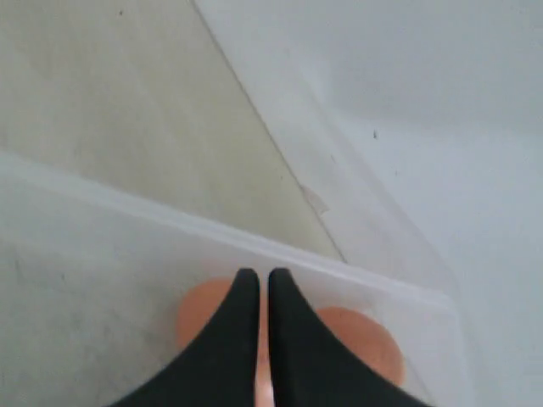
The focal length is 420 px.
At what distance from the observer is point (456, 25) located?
0.558 feet

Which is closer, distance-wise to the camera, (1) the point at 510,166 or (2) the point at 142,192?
(1) the point at 510,166

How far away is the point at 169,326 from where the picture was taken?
19.5 centimetres

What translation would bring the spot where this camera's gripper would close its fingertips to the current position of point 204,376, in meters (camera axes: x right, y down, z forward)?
(-0.010, -0.001, -0.052)

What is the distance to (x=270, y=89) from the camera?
25.3 centimetres

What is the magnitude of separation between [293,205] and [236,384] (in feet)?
0.66

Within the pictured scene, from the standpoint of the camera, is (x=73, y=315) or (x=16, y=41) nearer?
(x=73, y=315)

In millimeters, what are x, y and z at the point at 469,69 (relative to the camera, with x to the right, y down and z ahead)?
(82, -48, 174)

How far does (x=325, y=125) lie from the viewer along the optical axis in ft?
0.77

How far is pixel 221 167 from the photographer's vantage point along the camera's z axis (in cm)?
24.8

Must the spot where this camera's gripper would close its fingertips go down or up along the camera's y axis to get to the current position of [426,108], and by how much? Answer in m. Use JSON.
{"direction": "up", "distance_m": 0.067}

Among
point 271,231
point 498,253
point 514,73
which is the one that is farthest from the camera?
point 271,231

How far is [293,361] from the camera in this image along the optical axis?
0.239 ft

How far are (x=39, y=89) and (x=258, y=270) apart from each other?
0.14 metres

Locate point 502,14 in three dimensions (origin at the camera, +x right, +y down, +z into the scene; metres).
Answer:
(0.087, -0.064, 0.158)

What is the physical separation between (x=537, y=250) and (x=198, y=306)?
148 millimetres

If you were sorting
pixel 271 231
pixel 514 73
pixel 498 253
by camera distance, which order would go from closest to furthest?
pixel 514 73
pixel 498 253
pixel 271 231

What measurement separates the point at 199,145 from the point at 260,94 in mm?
50

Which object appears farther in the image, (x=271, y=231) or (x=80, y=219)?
(x=271, y=231)

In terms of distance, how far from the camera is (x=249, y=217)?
243 millimetres

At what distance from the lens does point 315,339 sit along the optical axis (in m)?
0.08

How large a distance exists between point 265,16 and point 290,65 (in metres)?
0.03

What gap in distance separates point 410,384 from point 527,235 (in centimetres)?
12.3

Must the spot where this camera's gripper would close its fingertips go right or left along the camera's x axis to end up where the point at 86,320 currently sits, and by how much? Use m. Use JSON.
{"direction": "left", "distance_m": 0.077}

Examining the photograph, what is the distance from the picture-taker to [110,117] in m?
0.22

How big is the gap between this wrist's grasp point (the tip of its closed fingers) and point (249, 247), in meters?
0.12

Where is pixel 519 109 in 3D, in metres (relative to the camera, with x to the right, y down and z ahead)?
(0.099, -0.030, 0.167)
